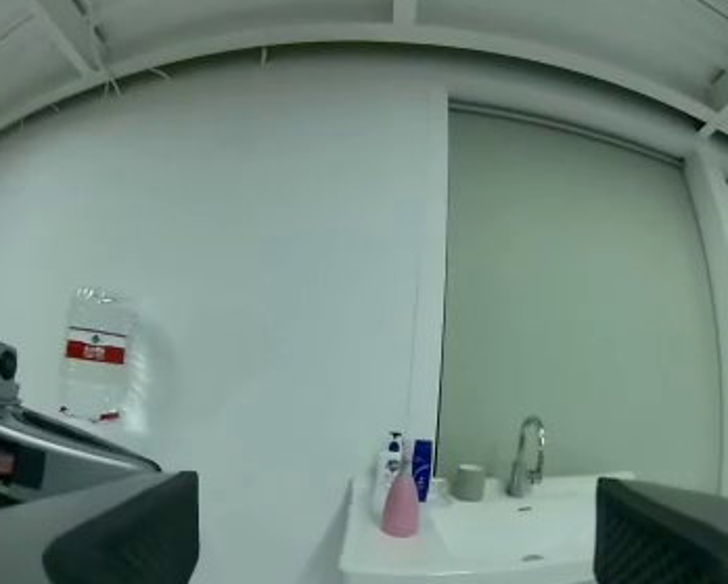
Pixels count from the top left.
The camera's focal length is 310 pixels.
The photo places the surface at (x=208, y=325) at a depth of 106.6 centimeters.
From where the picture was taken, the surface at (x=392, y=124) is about 133.9 centimeters away.
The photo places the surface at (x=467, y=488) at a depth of 75.6 centimeters.
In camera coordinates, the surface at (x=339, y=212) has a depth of 118.6 centimeters.
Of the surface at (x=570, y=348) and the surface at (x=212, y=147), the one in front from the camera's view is the surface at (x=570, y=348).
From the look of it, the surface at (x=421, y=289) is 106.1 centimeters from the camera.
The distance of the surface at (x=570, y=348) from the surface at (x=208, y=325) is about 139.0 centimeters.
